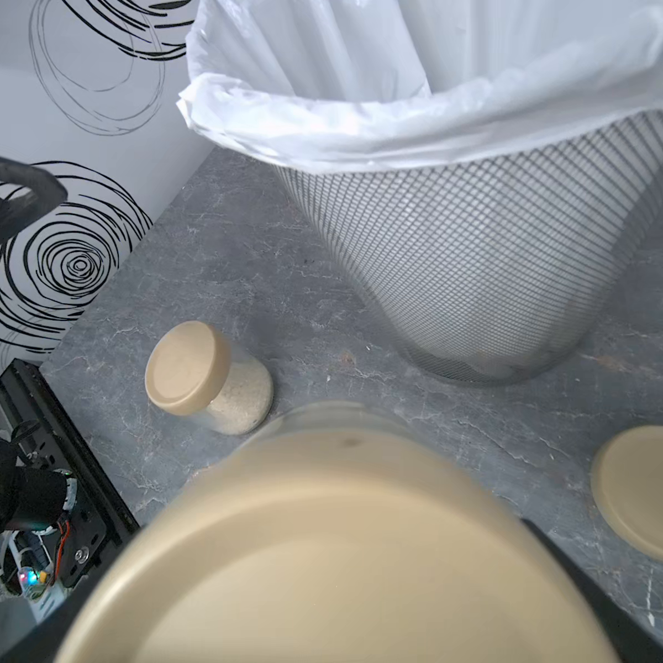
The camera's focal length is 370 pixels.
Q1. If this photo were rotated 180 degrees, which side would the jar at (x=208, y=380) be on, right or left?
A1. right

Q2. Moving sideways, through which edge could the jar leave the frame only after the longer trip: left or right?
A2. right

